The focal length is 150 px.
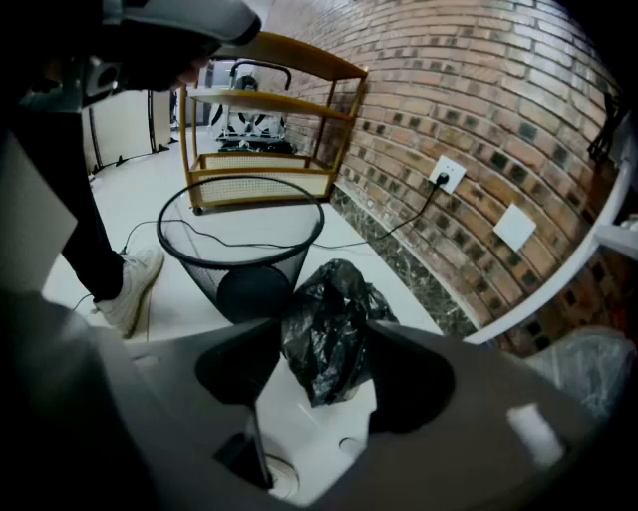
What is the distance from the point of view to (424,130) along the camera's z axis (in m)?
0.36

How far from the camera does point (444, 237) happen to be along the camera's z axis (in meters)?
0.39

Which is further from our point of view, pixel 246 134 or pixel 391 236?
pixel 246 134

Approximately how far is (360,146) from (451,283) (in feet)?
2.16

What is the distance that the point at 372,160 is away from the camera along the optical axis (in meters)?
0.56

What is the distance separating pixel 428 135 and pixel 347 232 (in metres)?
0.49

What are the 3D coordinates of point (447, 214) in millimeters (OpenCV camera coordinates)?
(382, -103, 372)

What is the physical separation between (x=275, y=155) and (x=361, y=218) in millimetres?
595

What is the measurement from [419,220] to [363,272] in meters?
0.27

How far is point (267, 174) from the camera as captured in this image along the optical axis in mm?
555

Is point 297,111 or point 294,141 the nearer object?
point 297,111

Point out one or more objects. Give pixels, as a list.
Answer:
- crumpled black trash bag [328, 320]
- black wire-mesh wastebasket [194, 254]

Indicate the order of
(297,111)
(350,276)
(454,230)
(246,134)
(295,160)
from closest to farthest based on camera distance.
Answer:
(350,276) < (454,230) < (297,111) < (295,160) < (246,134)

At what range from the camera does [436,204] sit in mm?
396

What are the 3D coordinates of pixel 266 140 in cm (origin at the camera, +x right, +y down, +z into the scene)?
(-50.8, -100.8, 118.9)

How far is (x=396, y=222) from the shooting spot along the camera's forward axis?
0.54 m

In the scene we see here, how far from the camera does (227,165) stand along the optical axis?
0.65m

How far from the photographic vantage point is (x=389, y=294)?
18.85 inches
